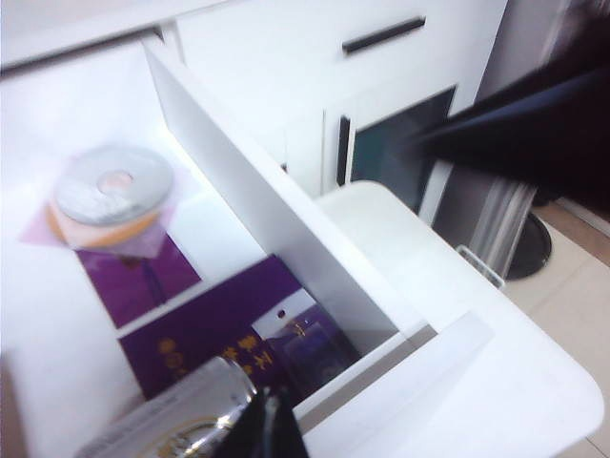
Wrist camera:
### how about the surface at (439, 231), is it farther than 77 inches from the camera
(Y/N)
N

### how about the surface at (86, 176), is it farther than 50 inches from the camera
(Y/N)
N

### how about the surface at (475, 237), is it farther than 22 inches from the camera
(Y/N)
Y

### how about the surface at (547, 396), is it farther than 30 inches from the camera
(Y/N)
N

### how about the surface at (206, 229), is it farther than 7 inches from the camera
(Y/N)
Y

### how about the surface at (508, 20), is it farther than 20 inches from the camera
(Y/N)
Y

